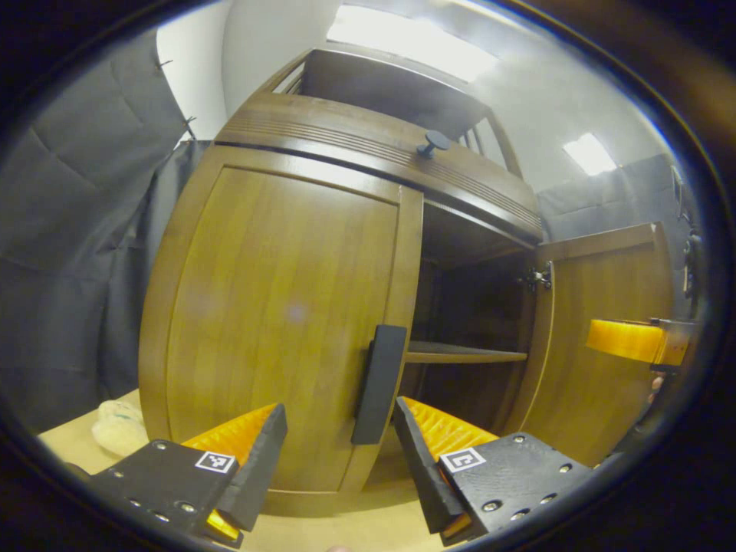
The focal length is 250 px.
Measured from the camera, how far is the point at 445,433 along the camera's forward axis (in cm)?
8.6

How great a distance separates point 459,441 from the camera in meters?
0.08

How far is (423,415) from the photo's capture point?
10.8 cm

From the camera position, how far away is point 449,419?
0.10m
